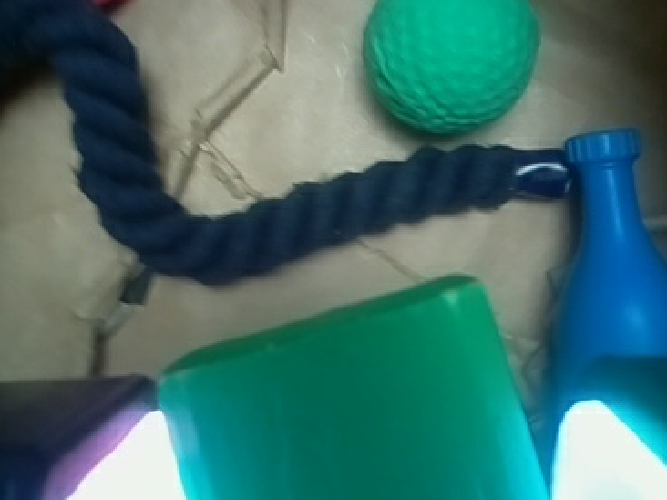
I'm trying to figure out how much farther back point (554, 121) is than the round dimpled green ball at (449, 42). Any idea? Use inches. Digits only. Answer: 1.2
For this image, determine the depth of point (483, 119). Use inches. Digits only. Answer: 5.4
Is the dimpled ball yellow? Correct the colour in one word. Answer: Green
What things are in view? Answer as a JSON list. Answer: ["navy rope", "green ball", "green block", "blue bottle"]
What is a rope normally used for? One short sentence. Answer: It is used for tying, pulling or securing things.
